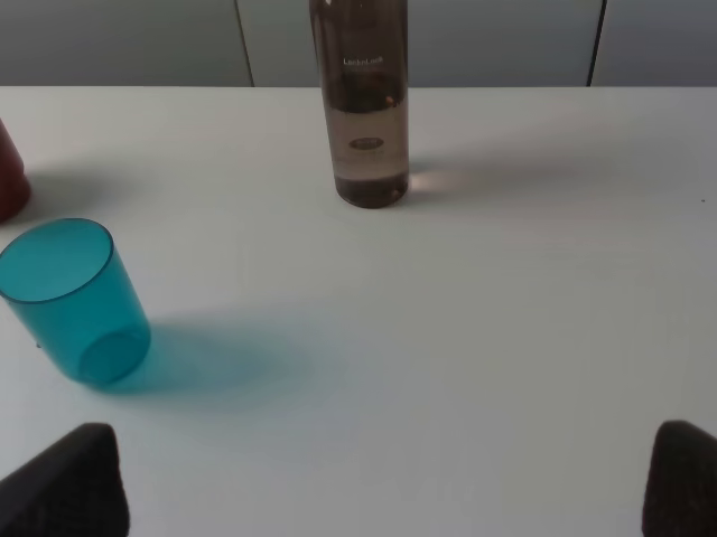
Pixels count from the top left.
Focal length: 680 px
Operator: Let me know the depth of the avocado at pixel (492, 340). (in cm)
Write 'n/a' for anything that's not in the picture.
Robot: n/a
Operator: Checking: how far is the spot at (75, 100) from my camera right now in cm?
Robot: 67.7
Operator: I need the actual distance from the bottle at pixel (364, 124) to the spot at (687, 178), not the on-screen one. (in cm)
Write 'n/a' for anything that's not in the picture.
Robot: 27.2
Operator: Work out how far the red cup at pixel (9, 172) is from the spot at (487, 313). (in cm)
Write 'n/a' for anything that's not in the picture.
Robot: 39.9
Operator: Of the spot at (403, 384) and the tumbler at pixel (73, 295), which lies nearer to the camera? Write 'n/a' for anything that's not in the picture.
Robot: tumbler at pixel (73, 295)
